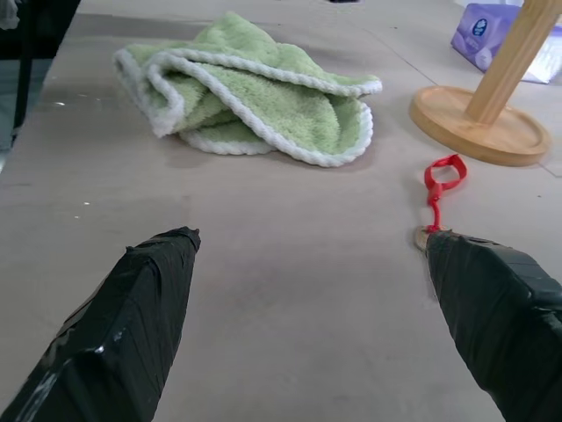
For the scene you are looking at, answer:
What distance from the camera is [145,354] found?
0.065 metres

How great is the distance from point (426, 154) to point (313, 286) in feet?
0.562

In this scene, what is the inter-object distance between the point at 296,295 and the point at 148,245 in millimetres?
94

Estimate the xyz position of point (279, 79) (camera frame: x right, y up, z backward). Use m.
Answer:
(0.002, 0.094, -0.248)

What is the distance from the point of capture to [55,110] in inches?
9.82

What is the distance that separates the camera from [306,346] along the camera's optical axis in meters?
0.142

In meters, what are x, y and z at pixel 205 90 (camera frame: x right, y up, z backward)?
(-0.049, 0.080, -0.232)

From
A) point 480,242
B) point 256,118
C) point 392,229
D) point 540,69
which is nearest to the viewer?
point 480,242

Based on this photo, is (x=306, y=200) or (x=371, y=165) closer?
(x=306, y=200)

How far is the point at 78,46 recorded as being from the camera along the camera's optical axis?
338mm

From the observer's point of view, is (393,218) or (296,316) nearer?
(296,316)

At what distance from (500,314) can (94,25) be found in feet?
1.528

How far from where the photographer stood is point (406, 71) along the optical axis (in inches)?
16.06

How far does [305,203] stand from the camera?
21.0cm

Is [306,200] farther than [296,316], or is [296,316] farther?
[306,200]

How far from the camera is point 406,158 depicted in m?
0.266

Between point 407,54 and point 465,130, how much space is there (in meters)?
0.212

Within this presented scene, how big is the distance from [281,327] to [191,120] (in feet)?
0.492

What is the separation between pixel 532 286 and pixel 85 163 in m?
0.226

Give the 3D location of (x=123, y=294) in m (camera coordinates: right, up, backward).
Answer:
(-0.028, -0.015, -0.062)

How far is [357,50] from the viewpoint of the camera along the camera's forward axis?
0.441 m

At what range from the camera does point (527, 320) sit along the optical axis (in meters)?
0.062

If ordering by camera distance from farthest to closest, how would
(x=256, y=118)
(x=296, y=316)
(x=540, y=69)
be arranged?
(x=540, y=69) → (x=256, y=118) → (x=296, y=316)
